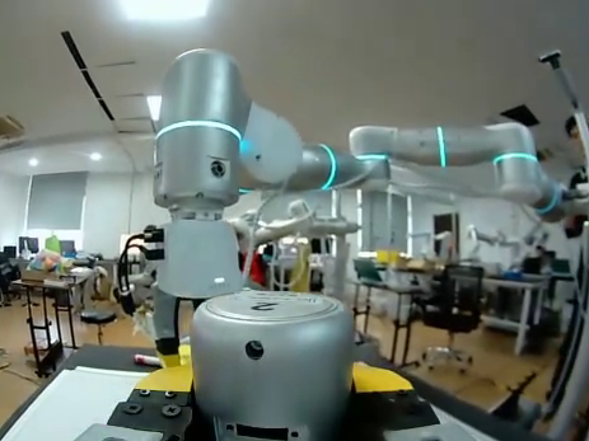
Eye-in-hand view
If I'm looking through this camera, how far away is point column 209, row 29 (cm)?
164.6 cm
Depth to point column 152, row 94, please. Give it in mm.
2425 mm
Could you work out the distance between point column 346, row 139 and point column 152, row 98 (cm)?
271.9 cm
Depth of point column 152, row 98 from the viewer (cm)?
244.3 cm
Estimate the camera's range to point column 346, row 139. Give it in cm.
388.3 cm
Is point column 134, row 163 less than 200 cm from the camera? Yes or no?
no
